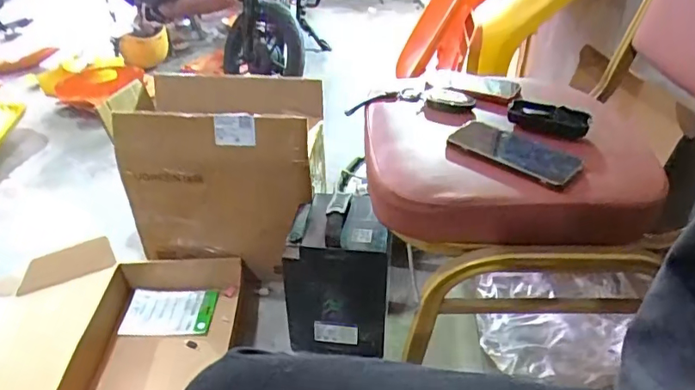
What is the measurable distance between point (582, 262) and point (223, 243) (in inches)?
29.92

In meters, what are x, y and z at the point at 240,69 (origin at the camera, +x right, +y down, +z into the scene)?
(-0.379, -0.446, 1.834)

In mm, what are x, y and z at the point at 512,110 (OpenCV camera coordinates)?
(239, -123, 752)

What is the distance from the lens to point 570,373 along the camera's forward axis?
0.975 m

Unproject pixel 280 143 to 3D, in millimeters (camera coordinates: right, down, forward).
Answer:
(-122, -93, 944)

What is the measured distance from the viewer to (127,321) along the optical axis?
43.45 inches

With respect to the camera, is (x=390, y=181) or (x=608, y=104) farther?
(x=608, y=104)

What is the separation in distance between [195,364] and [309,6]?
4.113 feet

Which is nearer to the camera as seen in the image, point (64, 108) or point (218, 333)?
point (218, 333)

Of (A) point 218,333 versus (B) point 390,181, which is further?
(A) point 218,333

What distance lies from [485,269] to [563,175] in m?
0.151

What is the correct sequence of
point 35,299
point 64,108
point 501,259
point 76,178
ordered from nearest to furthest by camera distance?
point 501,259, point 35,299, point 76,178, point 64,108

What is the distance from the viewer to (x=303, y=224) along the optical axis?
0.905 metres

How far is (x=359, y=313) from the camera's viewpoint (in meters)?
0.967

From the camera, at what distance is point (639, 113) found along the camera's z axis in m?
1.114

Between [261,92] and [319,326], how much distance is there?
0.485 meters

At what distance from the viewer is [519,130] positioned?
28.77 inches

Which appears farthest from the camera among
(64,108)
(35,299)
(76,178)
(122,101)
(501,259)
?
(64,108)

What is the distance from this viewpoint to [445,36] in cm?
154.3

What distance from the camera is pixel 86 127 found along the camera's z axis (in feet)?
5.947

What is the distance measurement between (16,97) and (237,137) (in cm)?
157.4

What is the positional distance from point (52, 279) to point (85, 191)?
51.8 cm

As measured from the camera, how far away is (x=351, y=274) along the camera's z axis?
35.54 inches
